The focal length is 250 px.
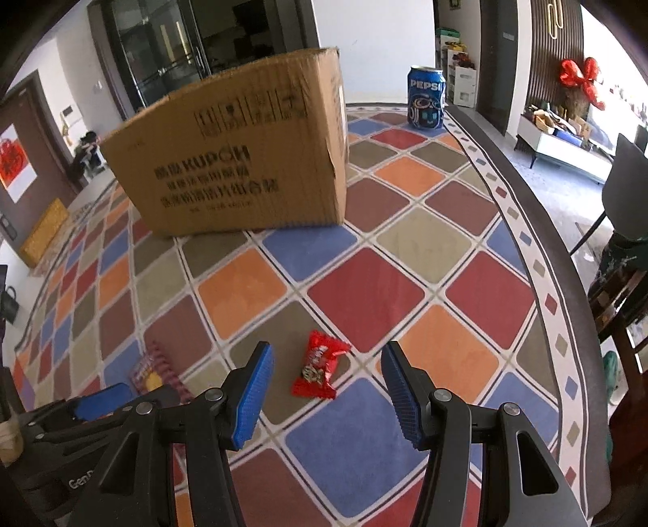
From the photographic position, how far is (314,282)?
19.4 centimetres

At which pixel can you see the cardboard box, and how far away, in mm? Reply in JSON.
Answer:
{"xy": [243, 162], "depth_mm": 169}

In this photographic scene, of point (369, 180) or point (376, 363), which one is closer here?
point (376, 363)

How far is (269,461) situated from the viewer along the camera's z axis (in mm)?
122

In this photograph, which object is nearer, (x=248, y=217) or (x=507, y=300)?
(x=507, y=300)

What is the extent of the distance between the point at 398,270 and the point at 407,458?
0.445 ft

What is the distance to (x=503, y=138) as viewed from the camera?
1782mm

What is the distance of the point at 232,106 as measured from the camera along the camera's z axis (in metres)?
0.129

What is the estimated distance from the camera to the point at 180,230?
0.244m

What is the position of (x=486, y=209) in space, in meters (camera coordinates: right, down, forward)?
(0.168, -0.073, 0.218)

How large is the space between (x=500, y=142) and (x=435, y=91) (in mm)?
2352

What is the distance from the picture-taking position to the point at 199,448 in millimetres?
50

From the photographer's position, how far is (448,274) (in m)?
0.182

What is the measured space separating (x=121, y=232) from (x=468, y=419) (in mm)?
473

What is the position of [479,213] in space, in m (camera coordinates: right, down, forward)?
(0.156, -0.068, 0.216)

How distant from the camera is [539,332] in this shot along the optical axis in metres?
0.139

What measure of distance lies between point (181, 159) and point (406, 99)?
0.552 m

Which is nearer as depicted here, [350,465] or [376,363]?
[350,465]
